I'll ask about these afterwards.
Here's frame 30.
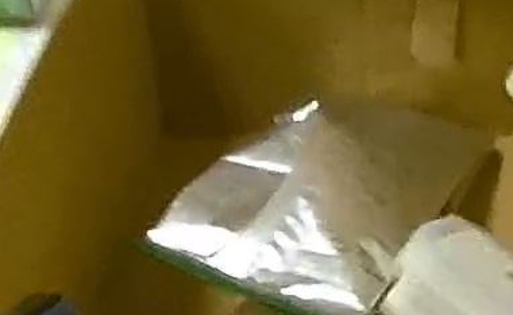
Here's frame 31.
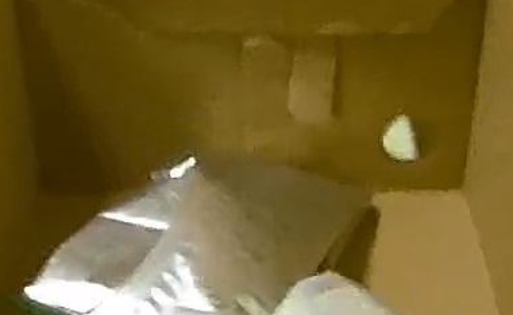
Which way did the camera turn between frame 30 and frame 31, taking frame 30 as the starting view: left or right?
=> right
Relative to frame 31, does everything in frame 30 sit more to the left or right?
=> right
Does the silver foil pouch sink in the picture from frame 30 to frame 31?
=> yes
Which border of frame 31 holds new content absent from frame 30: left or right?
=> right
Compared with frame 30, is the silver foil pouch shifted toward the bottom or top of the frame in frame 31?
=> bottom
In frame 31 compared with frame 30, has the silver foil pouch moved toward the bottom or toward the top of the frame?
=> toward the bottom
